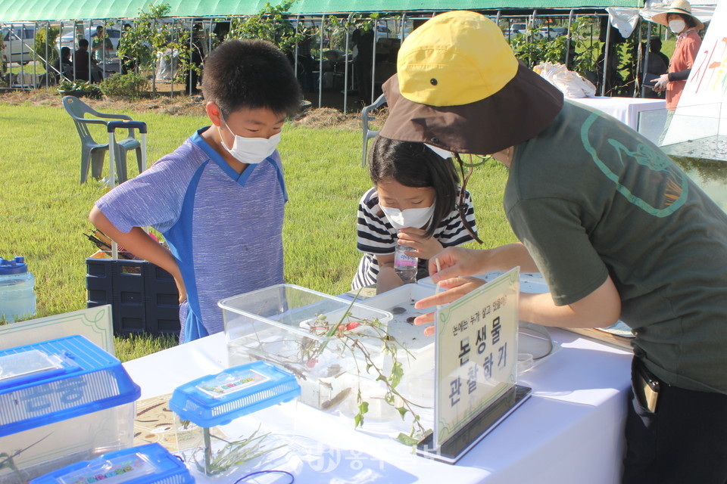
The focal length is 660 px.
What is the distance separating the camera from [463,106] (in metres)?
1.10

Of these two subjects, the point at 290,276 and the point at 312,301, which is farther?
the point at 290,276

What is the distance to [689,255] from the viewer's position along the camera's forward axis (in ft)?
3.85

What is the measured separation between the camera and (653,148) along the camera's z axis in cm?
127

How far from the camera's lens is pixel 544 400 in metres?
1.39

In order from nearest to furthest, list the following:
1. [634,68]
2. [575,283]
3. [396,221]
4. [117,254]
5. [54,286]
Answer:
[575,283] → [396,221] → [117,254] → [54,286] → [634,68]

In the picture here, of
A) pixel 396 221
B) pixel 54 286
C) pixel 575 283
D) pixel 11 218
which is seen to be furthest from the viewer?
pixel 11 218

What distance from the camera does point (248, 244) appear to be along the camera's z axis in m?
2.00

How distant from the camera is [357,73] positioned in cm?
1295

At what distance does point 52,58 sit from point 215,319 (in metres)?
16.1

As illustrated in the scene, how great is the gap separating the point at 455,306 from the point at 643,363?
0.50 meters

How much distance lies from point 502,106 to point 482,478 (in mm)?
623

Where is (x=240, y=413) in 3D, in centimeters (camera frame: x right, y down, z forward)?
(-19, 27, 103)

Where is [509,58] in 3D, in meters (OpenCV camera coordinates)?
(0.25, -0.31, 1.13)

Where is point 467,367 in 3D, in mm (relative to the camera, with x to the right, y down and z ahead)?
(188, 226, 1188)

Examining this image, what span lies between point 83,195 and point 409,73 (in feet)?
19.2

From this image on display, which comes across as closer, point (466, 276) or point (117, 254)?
point (466, 276)

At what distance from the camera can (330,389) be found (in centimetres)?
130

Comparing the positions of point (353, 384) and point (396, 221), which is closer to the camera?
point (353, 384)

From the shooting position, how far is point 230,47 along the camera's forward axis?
6.33ft

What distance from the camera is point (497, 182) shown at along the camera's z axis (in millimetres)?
6863

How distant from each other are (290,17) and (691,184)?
12.1m

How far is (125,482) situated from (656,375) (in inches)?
39.3
